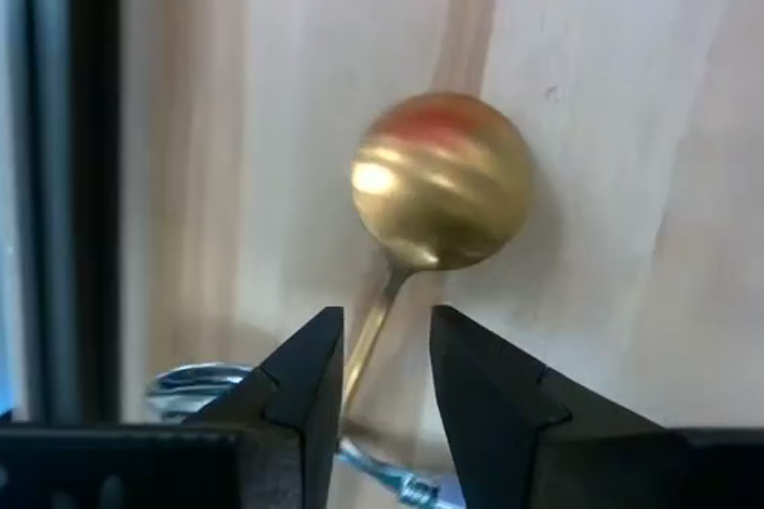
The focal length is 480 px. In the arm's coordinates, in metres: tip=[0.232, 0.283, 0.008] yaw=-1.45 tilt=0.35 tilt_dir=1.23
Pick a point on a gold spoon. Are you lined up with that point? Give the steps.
Gold spoon: pixel (443, 182)
Where the gripper would land: (406, 310)
Gap right in the picture ~ 0.010 m
Gap up in the picture ~ 0.033 m
Picture right, in the arm's axes = (cos(yaw), sin(yaw)) = (cos(-1.45), sin(-1.45)) = (0.121, -0.993)
Picture up, in the arm's axes = (-sin(yaw), cos(yaw)) = (0.993, 0.121)
Move = gap right * picture right + gap up * picture up = 0.010 * (0.121, -0.993) + 0.033 * (0.993, 0.121) = (0.034, -0.006) m
Target = tip + move = (0.232, 0.283) + (0.034, -0.006) = (0.266, 0.277) m
Length of the move = sqrt(0.034**2 + (-0.006)**2) = 0.035 m
Lined up (within 0.02 m)? 0.035 >= 0.02, so no
